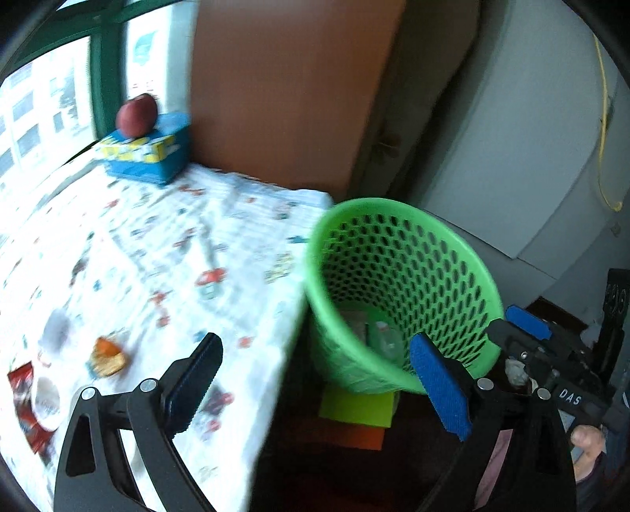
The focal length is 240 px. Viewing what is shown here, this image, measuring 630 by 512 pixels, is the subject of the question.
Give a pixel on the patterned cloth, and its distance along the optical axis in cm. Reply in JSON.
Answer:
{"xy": [177, 236], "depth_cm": 29.4}

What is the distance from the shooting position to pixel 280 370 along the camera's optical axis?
211mm

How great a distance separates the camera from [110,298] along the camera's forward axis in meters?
0.22

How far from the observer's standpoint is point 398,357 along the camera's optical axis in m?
0.41

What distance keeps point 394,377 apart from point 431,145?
59.5 cm

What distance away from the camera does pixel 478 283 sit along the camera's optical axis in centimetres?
29.6

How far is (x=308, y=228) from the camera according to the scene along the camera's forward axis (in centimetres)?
32.8

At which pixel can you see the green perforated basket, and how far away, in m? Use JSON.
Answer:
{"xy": [394, 284], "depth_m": 0.430}

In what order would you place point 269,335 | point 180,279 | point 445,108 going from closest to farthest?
point 269,335 → point 180,279 → point 445,108

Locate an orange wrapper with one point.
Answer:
[106, 357]

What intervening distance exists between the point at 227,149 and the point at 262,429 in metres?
0.40

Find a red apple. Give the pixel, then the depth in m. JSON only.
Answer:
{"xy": [136, 116], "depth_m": 0.271}

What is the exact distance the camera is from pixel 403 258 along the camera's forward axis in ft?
1.29

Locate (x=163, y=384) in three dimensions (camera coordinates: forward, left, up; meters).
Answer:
(0.066, 0.053, -0.041)

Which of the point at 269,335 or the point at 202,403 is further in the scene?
the point at 269,335

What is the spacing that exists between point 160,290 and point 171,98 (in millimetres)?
844

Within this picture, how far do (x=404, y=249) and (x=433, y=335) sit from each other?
0.16 metres

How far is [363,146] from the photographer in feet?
1.02

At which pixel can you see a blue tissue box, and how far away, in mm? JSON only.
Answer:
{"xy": [146, 154], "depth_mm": 300}

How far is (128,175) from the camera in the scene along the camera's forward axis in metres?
0.35

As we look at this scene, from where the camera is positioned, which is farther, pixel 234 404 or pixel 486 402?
pixel 234 404

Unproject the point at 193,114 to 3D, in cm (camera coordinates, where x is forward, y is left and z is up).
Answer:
(31.6, 20.8, 26.2)

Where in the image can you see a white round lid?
(47,402)
